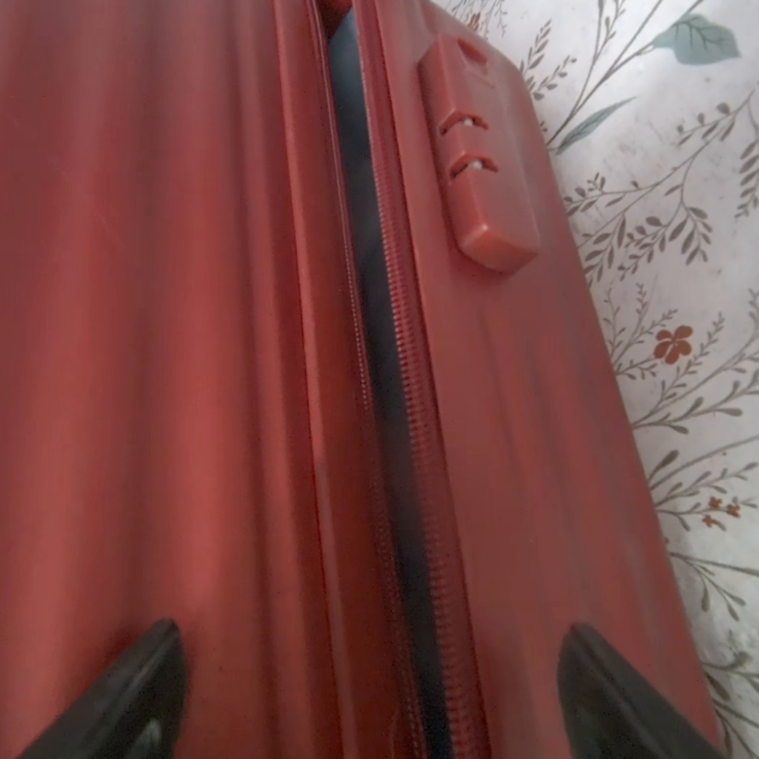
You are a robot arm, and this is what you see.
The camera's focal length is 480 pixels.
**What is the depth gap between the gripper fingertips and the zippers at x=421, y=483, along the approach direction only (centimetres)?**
3

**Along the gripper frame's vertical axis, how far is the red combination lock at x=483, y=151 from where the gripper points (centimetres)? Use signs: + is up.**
8

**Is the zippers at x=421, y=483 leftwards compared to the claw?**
No.

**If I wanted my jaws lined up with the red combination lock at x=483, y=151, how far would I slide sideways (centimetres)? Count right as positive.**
3

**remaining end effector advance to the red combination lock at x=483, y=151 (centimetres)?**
9

